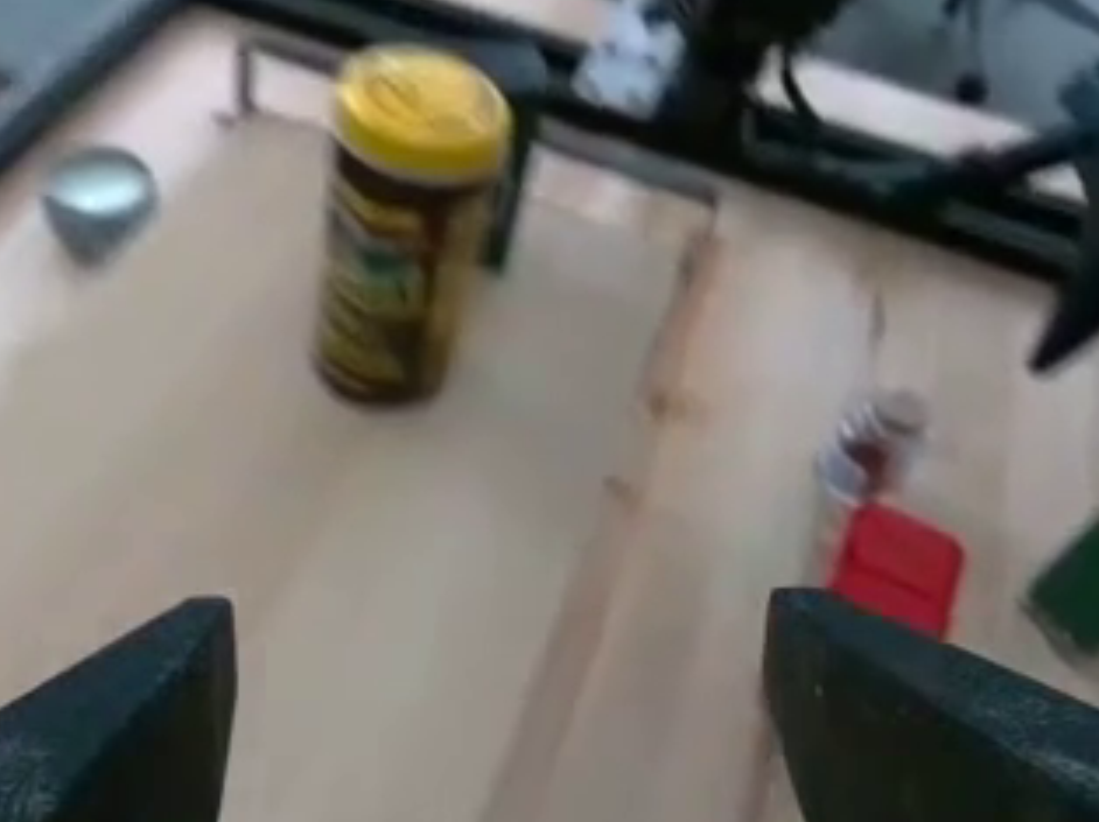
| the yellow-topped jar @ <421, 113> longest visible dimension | 11.1 centimeters |
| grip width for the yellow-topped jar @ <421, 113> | 4.7 centimeters |
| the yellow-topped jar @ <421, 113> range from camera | 31.2 centimeters |
